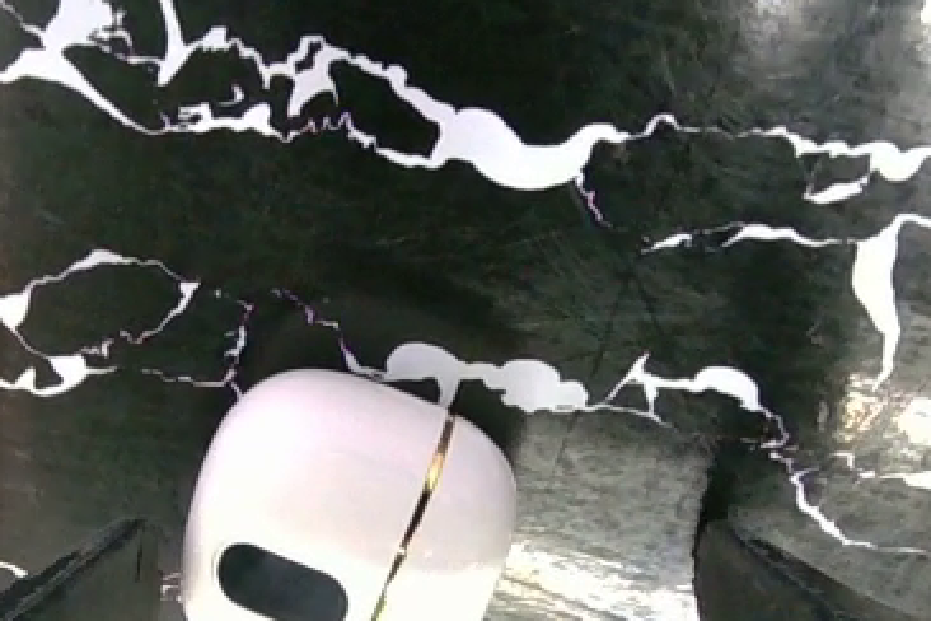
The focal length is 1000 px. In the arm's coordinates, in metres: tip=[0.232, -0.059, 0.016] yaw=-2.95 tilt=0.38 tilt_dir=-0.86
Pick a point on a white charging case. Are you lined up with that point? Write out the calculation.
White charging case: pixel (352, 507)
Going straight down, the gripper lands at: (420, 547)
Offset right in the image ≈ -0.006 m
Offset up in the image ≈ 0.015 m
Image right, in the arm's axes = (cos(yaw), sin(yaw)) = (cos(-2.95), sin(-2.95)) = (-0.982, -0.190)
Image up, in the arm's axes = (-sin(yaw), cos(yaw)) = (0.190, -0.982)
Move = offset right × image right + offset up × image up = -0.006 × (-0.982, -0.190) + 0.015 × (0.190, -0.982) = (0.009, -0.014) m
Target = tip + move = (0.232, -0.059) + (0.009, -0.014) = (0.241, -0.073) m
Length of the move = √(0.009² + (-0.014)²) = 0.017 m
Lined up (within 0.02 m)? 0.017 < 0.02, so yes
